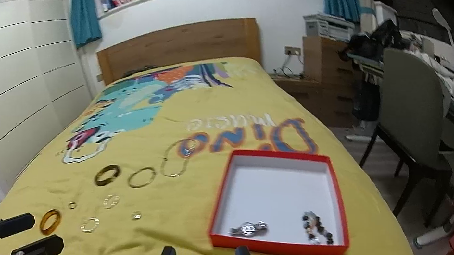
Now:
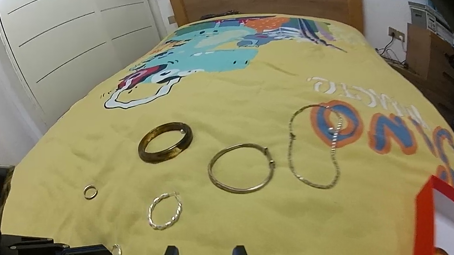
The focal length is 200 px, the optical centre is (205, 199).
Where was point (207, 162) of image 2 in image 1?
[127, 179]
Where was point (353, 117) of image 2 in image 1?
[204, 139]
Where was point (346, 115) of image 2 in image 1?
[200, 139]
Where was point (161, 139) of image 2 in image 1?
[105, 174]
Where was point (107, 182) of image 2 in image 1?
[80, 199]
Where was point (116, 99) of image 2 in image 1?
[70, 156]
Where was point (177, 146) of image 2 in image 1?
[113, 175]
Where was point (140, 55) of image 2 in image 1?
[77, 116]
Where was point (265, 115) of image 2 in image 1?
[154, 152]
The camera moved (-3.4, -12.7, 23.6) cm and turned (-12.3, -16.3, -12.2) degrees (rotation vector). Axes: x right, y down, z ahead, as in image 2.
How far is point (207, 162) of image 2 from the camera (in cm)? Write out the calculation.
Same point in image 1: (127, 179)
Lens distortion: too large to triangulate
Depth ~ 21.5 cm
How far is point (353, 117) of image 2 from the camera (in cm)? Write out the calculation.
Same point in image 1: (204, 139)
Lens distortion: too large to triangulate
Depth ~ 21.3 cm
